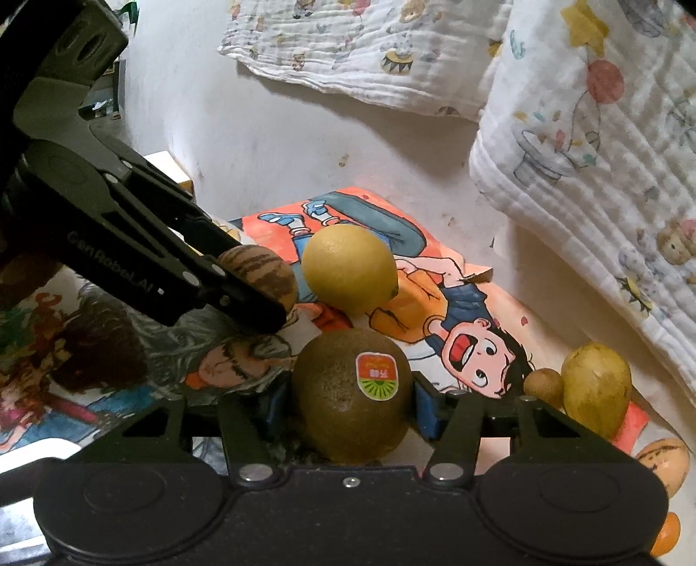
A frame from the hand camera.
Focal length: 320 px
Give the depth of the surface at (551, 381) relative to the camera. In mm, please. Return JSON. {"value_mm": 185}
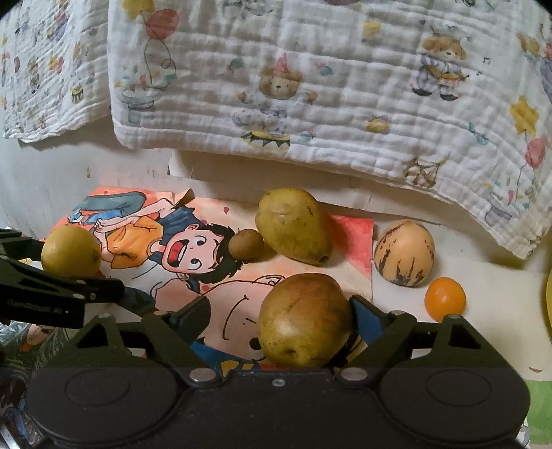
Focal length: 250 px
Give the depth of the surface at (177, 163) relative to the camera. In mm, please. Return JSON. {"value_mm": 235}
